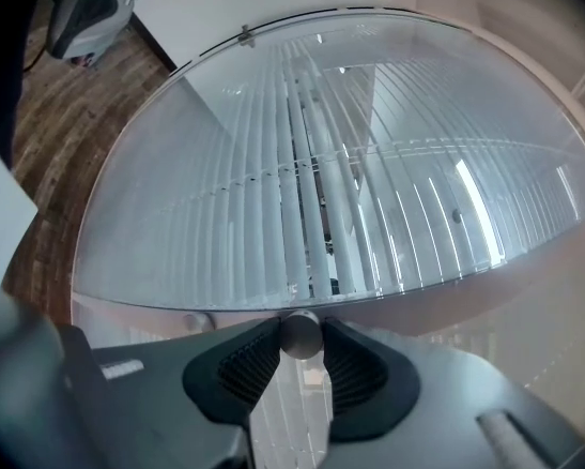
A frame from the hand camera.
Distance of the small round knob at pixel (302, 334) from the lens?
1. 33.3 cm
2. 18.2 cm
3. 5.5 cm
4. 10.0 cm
4
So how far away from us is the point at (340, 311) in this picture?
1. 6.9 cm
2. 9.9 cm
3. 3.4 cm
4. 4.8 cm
2
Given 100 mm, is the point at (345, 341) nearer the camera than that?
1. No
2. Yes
2
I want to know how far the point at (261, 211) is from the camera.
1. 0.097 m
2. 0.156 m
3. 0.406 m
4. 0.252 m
2
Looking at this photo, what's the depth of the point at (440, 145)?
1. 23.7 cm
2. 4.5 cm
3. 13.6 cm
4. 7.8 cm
3
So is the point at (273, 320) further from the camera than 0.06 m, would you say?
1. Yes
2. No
1
